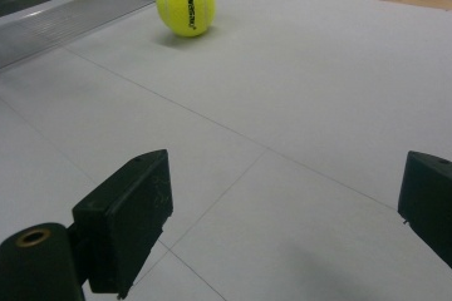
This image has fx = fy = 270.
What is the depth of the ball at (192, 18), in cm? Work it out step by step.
Actual span ≈ 5.8 cm
Edges: (161, 18), (212, 18)
Span in the image = 212 − 161 = 51 px
Depth = focal length × actual span ÷ span in the image = 270 × 5.8 ÷ 51 = 30.7 cm
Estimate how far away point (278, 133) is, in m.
0.210
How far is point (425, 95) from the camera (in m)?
0.225
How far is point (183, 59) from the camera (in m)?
0.302
